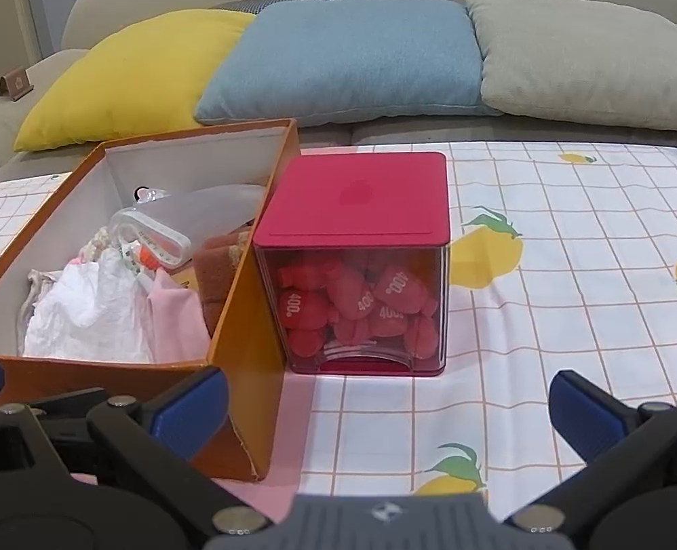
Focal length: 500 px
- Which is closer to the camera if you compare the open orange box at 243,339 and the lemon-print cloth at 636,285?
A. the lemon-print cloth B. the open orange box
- B. the open orange box
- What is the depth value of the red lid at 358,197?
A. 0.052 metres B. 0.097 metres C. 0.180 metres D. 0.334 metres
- D. 0.334 metres
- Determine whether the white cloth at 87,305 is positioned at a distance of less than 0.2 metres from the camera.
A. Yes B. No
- B. No
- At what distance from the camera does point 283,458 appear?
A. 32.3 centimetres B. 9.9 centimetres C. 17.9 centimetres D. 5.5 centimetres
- A. 32.3 centimetres
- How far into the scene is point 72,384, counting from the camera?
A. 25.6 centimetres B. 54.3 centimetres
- A. 25.6 centimetres
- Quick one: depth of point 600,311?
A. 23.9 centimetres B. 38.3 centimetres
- B. 38.3 centimetres
